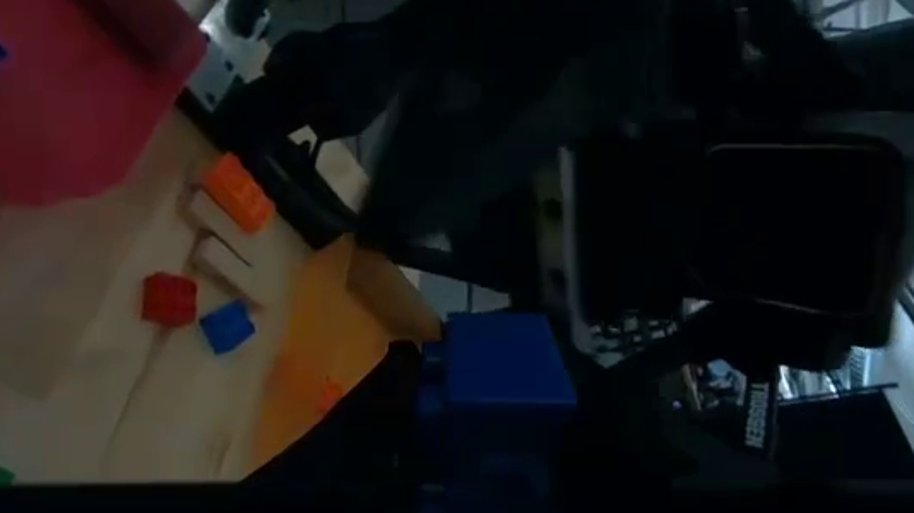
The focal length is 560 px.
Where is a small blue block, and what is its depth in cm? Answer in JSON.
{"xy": [226, 324], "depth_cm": 43.5}
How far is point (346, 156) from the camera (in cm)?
67.6
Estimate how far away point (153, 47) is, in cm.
42.3
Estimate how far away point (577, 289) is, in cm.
14.9
